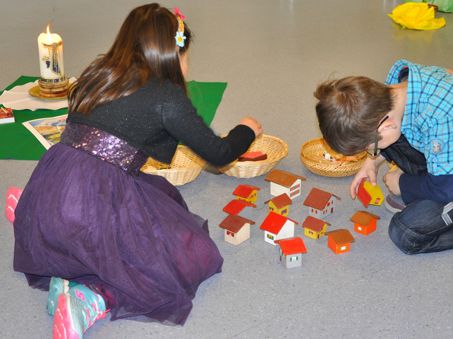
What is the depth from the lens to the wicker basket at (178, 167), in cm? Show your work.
Edges: (148, 157), (195, 178)
Actual size parallel to the image plane ≈ 18.2 cm
Size in pixels = √((195 − 148)² + (178 − 157)²) = 51 px
Focal length ≈ 470 px
Depth = focal length × actual size ÷ size in pixels = 470 × 18.2 ÷ 51 = 167.7 cm
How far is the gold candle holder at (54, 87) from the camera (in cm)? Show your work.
Edges: (38, 85), (69, 84)
Actual size parallel to the image plane ≈ 15.7 cm
Size in pixels = √((69 − 38)² + (85 − 84)²) = 31 px
Depth = focal length × actual size ÷ size in pixels = 470 × 15.7 ÷ 31 = 238.0 cm
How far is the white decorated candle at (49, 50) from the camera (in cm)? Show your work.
Edges: (48, 25), (53, 83)
Actual size parallel to the image plane ≈ 28.3 cm
Size in pixels = √((53 − 48)² + (83 − 25)²) = 58 px
Depth = focal length × actual size ÷ size in pixels = 470 × 28.3 ÷ 58 = 229.3 cm
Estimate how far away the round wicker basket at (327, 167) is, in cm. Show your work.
Edges: (300, 149), (359, 169)
Actual size parallel to the image plane ≈ 22.1 cm
Size in pixels = √((359 − 300)² + (169 − 149)²) = 62 px
Depth = focal length × actual size ÷ size in pixels = 470 × 22.1 ÷ 62 = 167.5 cm
